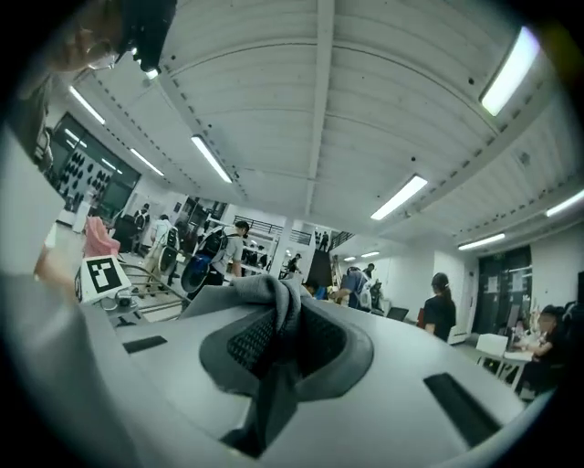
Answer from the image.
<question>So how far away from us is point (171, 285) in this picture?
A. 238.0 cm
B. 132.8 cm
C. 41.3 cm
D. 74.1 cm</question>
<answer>A</answer>
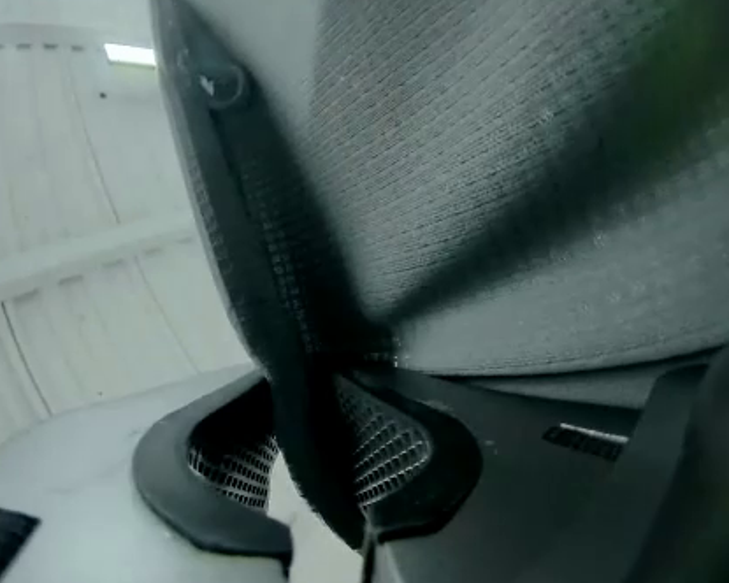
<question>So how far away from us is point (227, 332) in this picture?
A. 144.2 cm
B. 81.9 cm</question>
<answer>A</answer>
